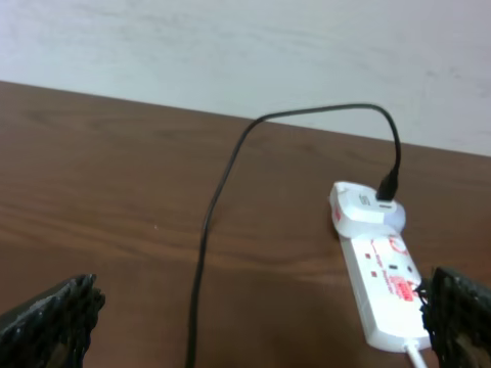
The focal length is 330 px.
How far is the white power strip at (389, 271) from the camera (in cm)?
33.5
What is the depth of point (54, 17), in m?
0.52
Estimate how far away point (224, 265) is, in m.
0.33
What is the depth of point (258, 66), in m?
0.55
